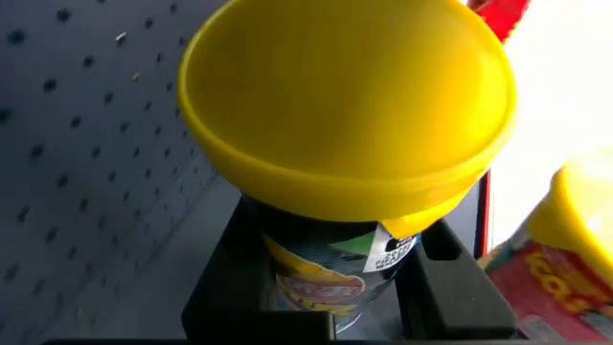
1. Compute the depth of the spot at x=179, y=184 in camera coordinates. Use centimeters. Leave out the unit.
30.0
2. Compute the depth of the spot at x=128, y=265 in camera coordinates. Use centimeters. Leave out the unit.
26.3
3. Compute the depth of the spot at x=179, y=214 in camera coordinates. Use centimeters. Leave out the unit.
31.1
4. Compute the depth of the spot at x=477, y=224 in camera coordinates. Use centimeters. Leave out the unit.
32.4
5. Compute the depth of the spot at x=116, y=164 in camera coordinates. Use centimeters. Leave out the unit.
22.3
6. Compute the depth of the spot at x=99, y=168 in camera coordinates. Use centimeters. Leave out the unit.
21.1
